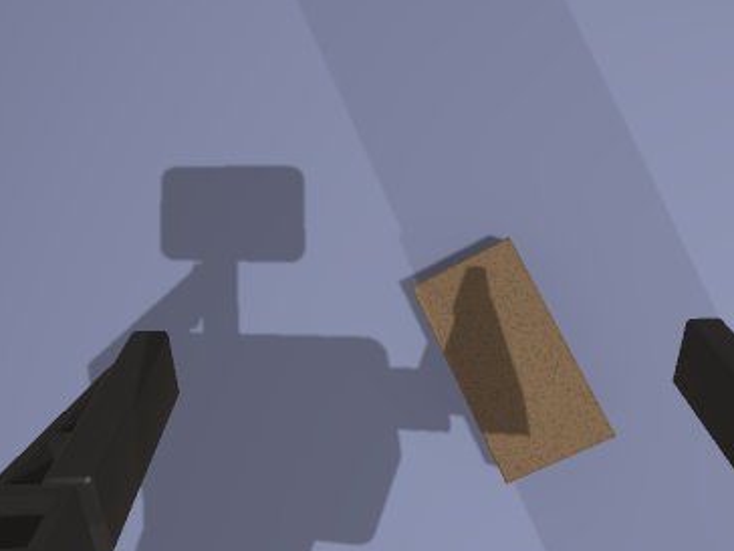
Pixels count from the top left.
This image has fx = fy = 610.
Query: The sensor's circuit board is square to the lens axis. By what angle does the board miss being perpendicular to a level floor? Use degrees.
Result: 74
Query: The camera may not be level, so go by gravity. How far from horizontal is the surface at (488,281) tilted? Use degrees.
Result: 0
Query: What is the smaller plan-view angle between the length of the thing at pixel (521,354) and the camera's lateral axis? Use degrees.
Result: 64
